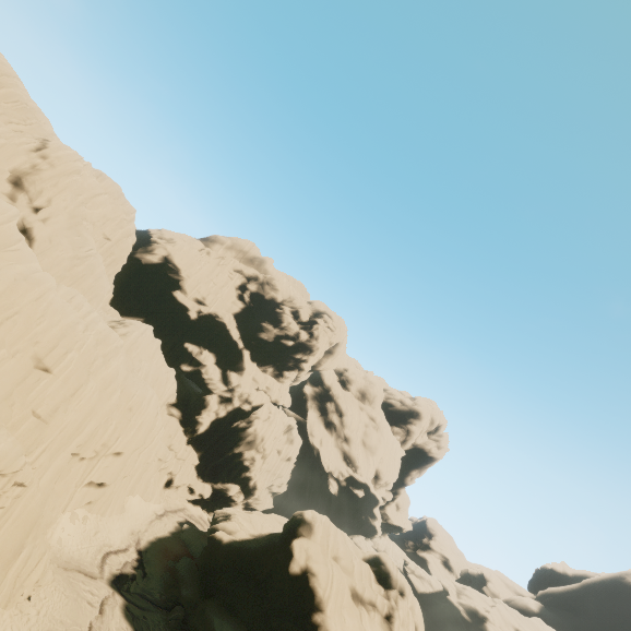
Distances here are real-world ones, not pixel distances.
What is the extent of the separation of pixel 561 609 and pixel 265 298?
86.1m

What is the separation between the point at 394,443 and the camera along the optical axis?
3145 inches

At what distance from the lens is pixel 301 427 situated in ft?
235

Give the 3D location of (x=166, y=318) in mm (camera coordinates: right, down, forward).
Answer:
(-23258, 432, 54447)

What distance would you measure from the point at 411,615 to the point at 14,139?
54.6 m

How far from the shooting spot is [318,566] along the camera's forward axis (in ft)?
86.9

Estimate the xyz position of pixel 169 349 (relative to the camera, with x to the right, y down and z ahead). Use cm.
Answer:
(-2232, 527, 5353)

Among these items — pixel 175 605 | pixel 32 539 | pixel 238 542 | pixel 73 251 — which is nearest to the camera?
pixel 32 539

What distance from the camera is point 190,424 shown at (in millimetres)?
48298

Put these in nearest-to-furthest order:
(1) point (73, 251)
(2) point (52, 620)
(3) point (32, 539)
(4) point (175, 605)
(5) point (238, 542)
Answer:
(2) point (52, 620)
(3) point (32, 539)
(4) point (175, 605)
(5) point (238, 542)
(1) point (73, 251)

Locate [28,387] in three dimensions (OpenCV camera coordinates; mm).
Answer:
(-17348, 4332, 21153)

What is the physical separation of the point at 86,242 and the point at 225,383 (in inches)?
1032

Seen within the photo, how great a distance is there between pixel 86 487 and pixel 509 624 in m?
60.3

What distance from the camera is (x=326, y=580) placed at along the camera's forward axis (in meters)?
25.9

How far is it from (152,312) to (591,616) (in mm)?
100362

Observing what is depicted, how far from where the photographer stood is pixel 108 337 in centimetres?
2951

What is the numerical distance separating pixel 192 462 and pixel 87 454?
21.6m

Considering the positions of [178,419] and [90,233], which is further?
[178,419]

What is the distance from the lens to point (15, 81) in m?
39.4

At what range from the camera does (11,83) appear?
3791cm

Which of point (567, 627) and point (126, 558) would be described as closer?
point (126, 558)

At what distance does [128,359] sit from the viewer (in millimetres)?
36869
